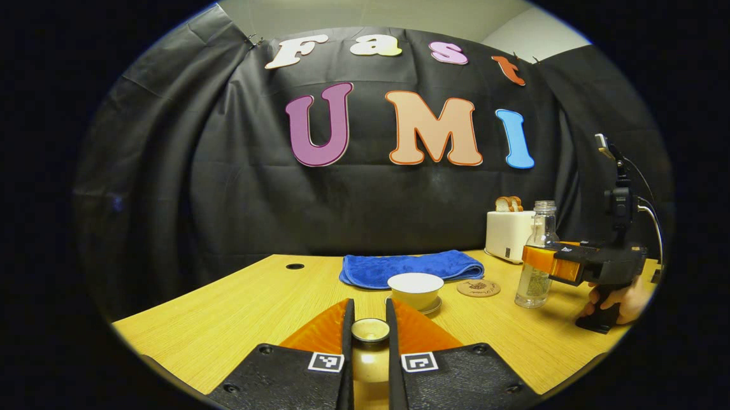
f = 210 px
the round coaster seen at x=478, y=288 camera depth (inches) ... 13.1
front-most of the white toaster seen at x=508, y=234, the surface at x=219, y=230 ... white toaster seen at x=508, y=234
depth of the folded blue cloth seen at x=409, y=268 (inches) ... 17.2
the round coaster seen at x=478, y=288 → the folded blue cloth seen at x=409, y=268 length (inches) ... 6.6
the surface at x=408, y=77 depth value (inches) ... 26.3
